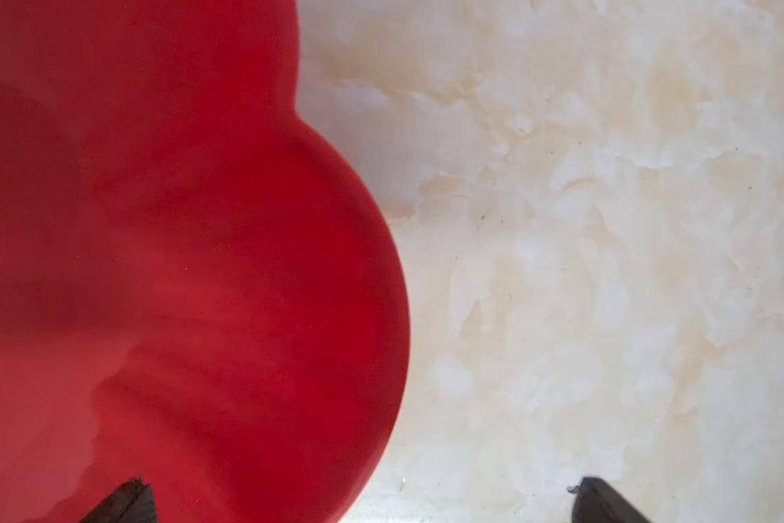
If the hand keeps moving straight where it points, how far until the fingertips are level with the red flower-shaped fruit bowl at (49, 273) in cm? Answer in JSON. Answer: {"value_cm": 4.2}
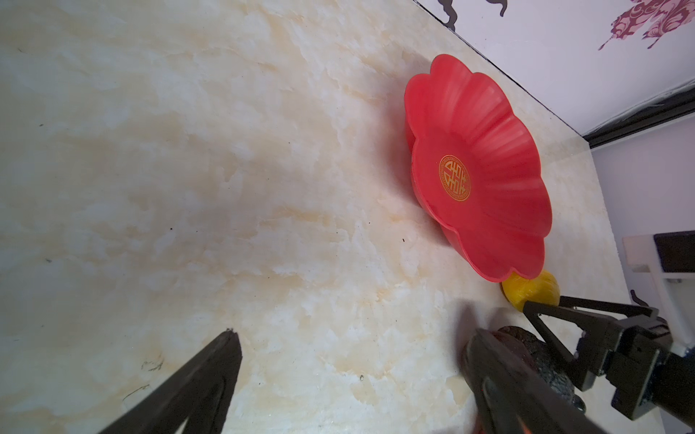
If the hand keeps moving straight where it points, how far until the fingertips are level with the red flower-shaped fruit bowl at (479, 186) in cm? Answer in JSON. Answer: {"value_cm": 25.1}
